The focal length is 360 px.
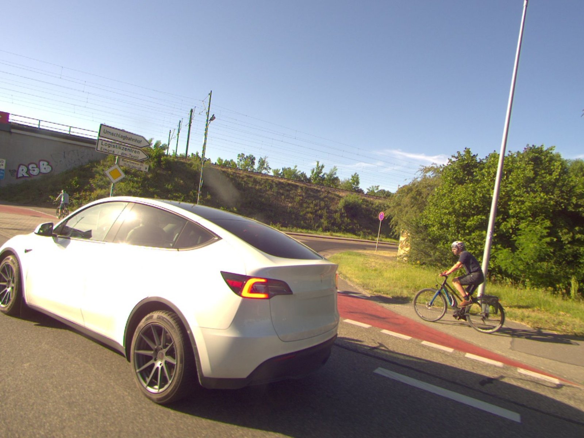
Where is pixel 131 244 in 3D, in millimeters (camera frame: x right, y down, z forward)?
(-1531, 237, 3477)

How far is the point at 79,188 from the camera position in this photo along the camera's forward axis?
32.5 meters

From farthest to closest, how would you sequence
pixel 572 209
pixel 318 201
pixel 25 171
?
pixel 318 201, pixel 25 171, pixel 572 209

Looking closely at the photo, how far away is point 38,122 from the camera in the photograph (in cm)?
3647

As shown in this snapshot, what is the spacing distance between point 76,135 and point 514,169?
1568 inches

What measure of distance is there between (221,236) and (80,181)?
35947mm

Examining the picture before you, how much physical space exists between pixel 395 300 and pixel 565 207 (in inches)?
307

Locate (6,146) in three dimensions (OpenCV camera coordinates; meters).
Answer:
(-27.59, -6.75, 35.56)

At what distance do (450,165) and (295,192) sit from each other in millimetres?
31709

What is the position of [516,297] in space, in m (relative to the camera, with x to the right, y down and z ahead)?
(6.94, 2.33, 10.94)

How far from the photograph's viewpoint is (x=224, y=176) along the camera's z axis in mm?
43589

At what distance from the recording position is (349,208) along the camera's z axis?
46.8 metres

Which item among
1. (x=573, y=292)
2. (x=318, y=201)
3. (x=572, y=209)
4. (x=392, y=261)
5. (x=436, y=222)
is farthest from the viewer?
(x=318, y=201)

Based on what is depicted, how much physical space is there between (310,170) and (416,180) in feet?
146

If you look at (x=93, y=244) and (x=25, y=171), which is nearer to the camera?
(x=93, y=244)

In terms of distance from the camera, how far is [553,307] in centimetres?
988

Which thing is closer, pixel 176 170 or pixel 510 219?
pixel 510 219

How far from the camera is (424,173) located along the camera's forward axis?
666 inches

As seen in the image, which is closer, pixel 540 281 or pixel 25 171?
pixel 540 281

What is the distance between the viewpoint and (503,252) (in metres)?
12.3

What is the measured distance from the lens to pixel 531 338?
23.7ft

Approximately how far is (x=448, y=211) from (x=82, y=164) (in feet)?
124

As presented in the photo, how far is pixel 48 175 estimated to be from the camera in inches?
1390
